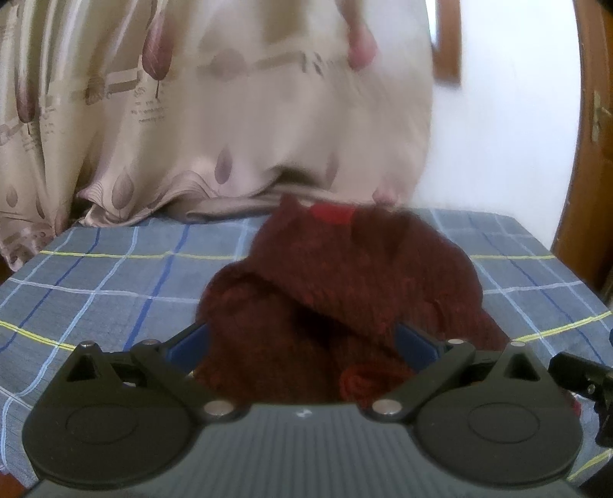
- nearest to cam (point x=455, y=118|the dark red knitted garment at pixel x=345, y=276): the dark red knitted garment at pixel x=345, y=276
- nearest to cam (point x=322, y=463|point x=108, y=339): point x=322, y=463
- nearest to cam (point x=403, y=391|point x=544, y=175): point x=403, y=391
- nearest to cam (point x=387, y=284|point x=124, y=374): point x=124, y=374
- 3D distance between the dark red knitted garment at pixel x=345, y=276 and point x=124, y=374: 266 mm
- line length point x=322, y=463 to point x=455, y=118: 733 mm
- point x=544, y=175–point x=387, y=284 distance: 754 mm
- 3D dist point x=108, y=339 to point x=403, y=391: 329 mm
